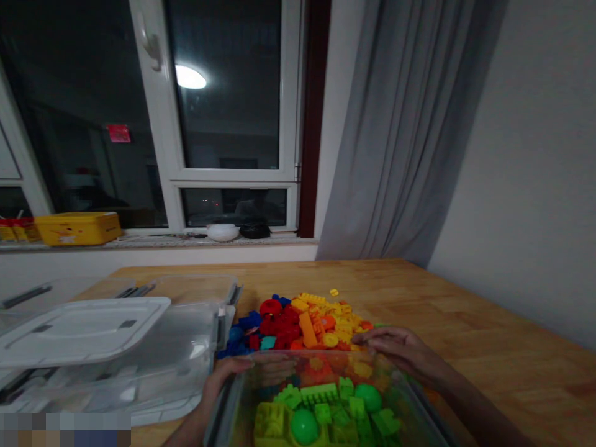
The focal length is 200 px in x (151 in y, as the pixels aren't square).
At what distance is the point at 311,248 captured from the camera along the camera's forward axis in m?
0.945

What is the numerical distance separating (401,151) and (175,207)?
98.9 cm

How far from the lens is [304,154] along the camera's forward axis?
0.817m

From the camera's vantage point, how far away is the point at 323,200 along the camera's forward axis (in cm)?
88.5

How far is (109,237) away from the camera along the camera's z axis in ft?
2.508

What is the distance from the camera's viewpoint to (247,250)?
0.865 metres

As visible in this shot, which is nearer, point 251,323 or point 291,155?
point 251,323

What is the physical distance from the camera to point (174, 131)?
783 millimetres

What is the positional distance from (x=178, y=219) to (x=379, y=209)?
910 millimetres

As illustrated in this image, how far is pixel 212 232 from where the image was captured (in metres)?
0.846

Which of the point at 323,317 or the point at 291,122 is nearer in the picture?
the point at 323,317

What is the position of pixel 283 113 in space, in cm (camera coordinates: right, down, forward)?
(-6.2, -63.0, 85.4)

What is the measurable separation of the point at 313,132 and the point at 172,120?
1.870ft

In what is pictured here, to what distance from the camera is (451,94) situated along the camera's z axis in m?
0.746

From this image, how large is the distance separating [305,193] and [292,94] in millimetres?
553

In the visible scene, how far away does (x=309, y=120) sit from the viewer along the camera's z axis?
0.770 meters

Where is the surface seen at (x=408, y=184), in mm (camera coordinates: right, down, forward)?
(442, -211, 848)

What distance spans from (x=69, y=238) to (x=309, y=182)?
0.981 m

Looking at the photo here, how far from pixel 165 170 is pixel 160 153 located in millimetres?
89

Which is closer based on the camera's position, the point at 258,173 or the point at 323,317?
the point at 323,317

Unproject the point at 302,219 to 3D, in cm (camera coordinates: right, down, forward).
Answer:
(2.0, -2.7, 90.3)
